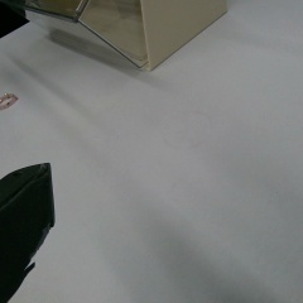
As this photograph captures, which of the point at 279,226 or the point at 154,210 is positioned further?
the point at 154,210

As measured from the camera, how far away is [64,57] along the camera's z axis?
368 mm

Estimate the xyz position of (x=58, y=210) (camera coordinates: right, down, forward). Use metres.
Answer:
(-0.067, 0.043, 0.200)

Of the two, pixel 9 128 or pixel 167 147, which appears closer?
pixel 167 147

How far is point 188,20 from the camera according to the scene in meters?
0.28

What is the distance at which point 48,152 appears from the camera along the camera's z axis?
24.8 cm

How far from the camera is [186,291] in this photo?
0.457 feet

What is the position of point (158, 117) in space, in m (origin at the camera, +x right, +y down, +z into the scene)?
(0.006, -0.028, 0.231)

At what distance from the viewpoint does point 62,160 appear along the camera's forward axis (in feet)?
0.77

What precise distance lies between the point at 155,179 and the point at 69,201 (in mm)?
66

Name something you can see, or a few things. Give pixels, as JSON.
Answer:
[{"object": "ring", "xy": [5, 99]}]

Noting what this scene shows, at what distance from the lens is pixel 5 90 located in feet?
1.18

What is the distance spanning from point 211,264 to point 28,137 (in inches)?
8.43

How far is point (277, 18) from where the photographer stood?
274mm

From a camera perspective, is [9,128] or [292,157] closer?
[292,157]

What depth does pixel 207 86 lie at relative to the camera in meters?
0.24

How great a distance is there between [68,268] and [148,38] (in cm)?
20.9

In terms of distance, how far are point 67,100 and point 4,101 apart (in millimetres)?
101
